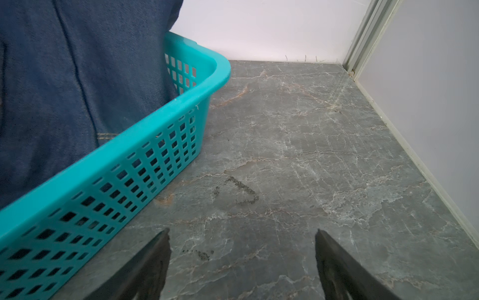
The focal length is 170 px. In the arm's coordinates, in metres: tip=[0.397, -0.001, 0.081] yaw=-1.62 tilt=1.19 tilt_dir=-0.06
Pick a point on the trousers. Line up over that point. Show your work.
Trousers: at (65, 78)
Spot straight below the gripper: (238, 263)
Gap right in the picture ≈ -0.134 m
Gap up in the picture ≈ 0.099 m
Picture right, in the arm's axes = (cos(yaw), sin(yaw)) = (cos(-1.62), sin(-1.62)) = (-0.049, -0.999)
Picture up, in the arm's axes = (-sin(yaw), cos(yaw)) = (0.999, -0.049)
Move = gap right × picture right + gap up × picture up = -0.134 × (-0.049, -0.999) + 0.099 × (0.999, -0.049) = (0.105, 0.129) m
New position = tip + move = (0.397, -0.001) + (0.105, 0.129) = (0.502, 0.128) m
Distance to move = √(0.105² + 0.129²) = 0.166 m
Lined up before moving (within 0.02 m)? 0.166 ≥ 0.02, so no
